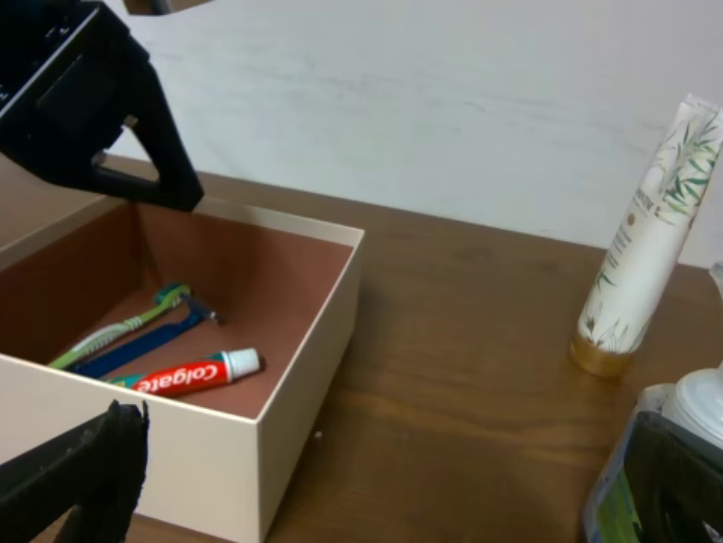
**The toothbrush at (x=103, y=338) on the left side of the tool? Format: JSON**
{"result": true}

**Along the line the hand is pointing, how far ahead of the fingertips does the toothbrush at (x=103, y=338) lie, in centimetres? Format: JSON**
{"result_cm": 21.2}

